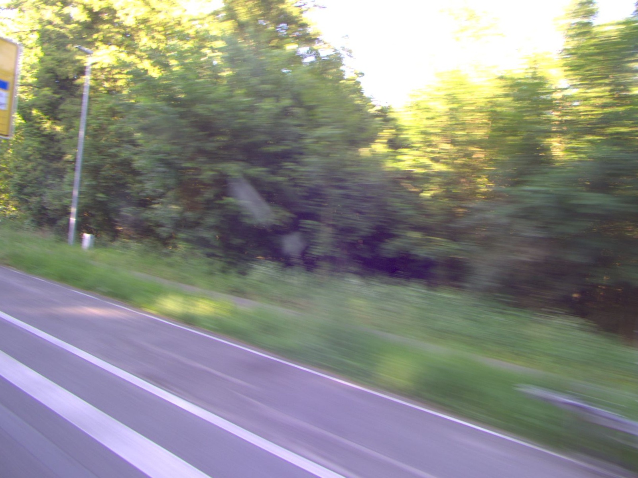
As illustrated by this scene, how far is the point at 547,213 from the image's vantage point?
8.24 m

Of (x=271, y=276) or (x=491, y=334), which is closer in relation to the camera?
(x=491, y=334)

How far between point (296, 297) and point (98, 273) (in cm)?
502

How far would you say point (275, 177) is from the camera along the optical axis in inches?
504

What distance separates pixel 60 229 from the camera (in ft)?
70.5

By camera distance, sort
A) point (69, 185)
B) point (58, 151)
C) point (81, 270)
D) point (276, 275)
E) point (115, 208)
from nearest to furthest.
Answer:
point (81, 270)
point (276, 275)
point (115, 208)
point (69, 185)
point (58, 151)

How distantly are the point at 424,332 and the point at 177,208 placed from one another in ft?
34.8

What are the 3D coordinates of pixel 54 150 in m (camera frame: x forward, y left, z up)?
(22.05, 14.17, 4.57)

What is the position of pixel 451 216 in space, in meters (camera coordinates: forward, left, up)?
(15.04, -5.17, 0.82)

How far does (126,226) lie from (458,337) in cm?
1633

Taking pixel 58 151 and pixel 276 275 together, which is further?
pixel 58 151

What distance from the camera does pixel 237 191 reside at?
13.3 metres

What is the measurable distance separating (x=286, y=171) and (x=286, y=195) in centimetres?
139

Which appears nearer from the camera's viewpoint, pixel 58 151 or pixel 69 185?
pixel 69 185

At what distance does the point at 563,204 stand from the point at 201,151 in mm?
10310

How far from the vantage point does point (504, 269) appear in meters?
9.63

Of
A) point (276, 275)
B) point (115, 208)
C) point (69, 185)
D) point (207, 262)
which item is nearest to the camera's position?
point (276, 275)

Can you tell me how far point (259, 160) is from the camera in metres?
14.4

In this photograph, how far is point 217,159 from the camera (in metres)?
13.3

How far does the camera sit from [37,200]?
70.1 ft

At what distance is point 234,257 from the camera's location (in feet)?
47.5

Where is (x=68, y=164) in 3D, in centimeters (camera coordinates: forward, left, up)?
(2221, 1356, 388)

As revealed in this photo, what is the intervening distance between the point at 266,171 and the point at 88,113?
14474 mm
